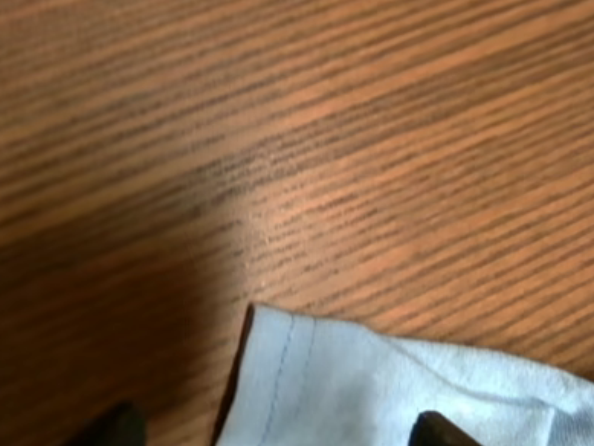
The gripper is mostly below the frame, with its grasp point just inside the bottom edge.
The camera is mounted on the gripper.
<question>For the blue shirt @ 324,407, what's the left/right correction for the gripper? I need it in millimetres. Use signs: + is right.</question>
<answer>11</answer>
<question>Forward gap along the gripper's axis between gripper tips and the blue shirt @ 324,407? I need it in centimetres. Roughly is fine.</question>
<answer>2</answer>
